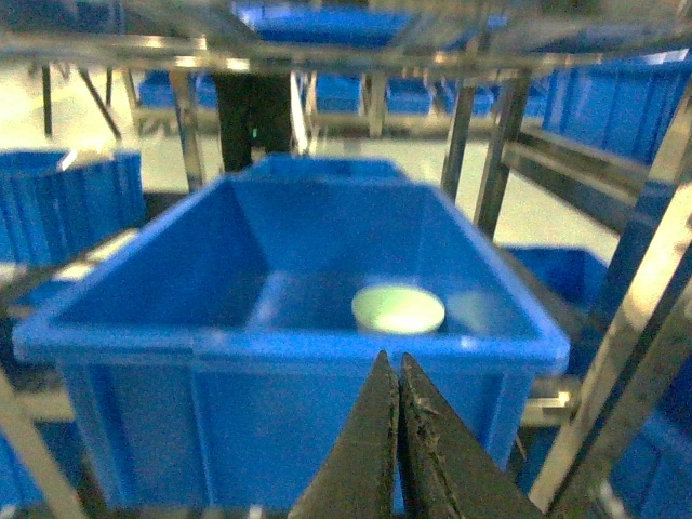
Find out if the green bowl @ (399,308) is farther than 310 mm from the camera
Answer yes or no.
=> Yes
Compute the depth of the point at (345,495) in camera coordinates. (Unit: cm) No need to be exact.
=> Approx. 6 cm
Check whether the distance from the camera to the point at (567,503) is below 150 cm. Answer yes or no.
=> Yes
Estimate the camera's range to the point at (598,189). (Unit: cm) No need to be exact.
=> Approx. 64 cm
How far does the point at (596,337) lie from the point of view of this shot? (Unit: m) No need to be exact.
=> Approx. 0.46 m
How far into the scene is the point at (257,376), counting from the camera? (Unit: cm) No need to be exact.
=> Approx. 28 cm
